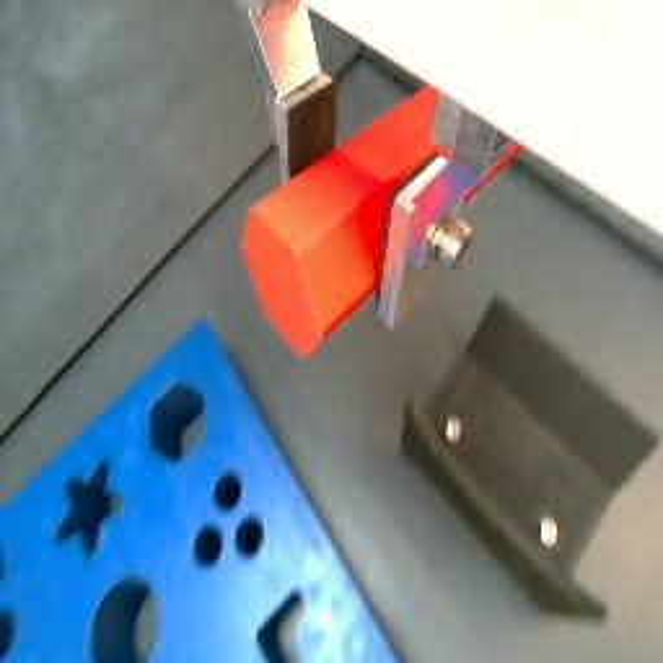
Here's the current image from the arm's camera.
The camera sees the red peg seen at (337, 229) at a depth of 12 cm.
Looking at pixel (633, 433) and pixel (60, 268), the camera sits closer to pixel (633, 433).
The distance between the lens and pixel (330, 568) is 23 cm.
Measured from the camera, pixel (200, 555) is 25 cm away.
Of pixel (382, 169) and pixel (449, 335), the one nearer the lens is pixel (382, 169).
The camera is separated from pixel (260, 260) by 13 cm.
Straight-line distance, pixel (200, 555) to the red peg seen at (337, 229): 20 cm.
